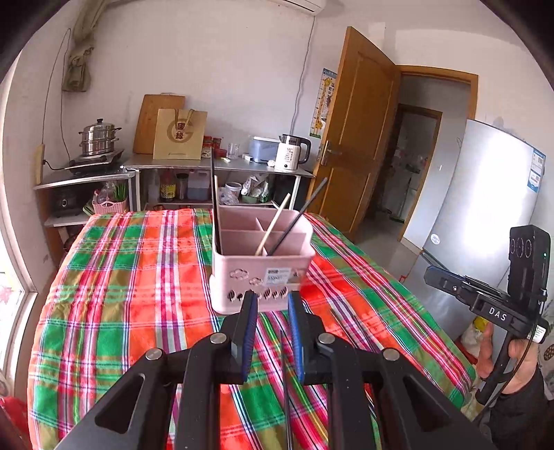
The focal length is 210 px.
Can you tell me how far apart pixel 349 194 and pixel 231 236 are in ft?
5.413

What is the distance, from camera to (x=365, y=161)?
5.321 feet

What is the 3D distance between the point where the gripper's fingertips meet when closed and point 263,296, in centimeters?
20.5

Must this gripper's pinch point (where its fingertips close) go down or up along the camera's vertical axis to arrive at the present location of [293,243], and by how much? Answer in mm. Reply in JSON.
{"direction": "up", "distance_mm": 33}

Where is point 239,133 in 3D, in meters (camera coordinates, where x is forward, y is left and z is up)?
(1.477, 0.271, 0.841)

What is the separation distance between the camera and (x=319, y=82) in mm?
1453

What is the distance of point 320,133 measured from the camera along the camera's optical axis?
5.703ft

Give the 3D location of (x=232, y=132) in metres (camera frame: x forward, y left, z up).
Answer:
(1.451, 0.318, 0.843)

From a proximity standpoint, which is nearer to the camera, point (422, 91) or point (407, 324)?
point (407, 324)

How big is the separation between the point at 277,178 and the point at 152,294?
5.117ft

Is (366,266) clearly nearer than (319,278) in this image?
No

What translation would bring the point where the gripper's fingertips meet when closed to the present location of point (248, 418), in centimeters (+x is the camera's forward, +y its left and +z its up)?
(5.1, 3.0, -16.9)

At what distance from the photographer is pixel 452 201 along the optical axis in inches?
30.03

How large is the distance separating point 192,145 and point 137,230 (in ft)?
3.049

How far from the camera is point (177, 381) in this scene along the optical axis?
2.42 inches

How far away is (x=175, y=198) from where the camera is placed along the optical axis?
1414 millimetres

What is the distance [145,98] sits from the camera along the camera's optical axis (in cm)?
102.2

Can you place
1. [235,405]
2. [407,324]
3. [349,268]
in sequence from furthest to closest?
1. [349,268]
2. [407,324]
3. [235,405]

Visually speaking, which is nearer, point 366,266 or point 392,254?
point 366,266

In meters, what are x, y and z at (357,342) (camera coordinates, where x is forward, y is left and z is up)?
(0.311, -0.139, -0.169)

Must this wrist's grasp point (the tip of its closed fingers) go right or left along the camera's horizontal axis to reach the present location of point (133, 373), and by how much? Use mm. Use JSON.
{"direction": "left", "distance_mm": 50}

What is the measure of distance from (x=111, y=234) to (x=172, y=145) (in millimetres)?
925

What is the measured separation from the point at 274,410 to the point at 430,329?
0.372m

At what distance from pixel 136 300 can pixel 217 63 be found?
64.41 inches

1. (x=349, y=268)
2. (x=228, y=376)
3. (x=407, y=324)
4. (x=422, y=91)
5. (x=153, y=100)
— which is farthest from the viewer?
(x=422, y=91)

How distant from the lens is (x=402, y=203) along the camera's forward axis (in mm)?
3615

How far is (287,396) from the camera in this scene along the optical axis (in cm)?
21.6
